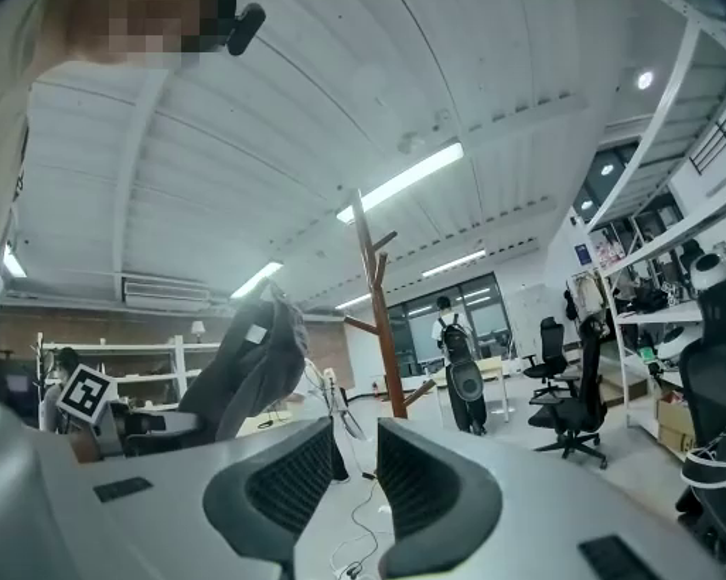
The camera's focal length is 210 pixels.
The stand near column 384, row 317 is how far from the camera?
A) 1.77 metres B) 0.75 metres C) 0.49 metres D) 1.15 metres
C
Given pixel column 193, row 306 and the cap near column 248, row 360, return the one farther from the camera.
A) the cap near column 248, row 360 B) pixel column 193, row 306
B
Work out which of pixel column 241, row 133 and pixel column 535, row 296 is closer to the camera.
A) pixel column 535, row 296 B) pixel column 241, row 133
B
How distant is the stand near column 384, row 317 from the cap near column 248, row 360?
A) 0.30 metres B) 0.06 metres C) 0.14 metres
A
Estimate depth: pixel column 220, row 190.
A) 1.68 metres B) 2.99 metres
A
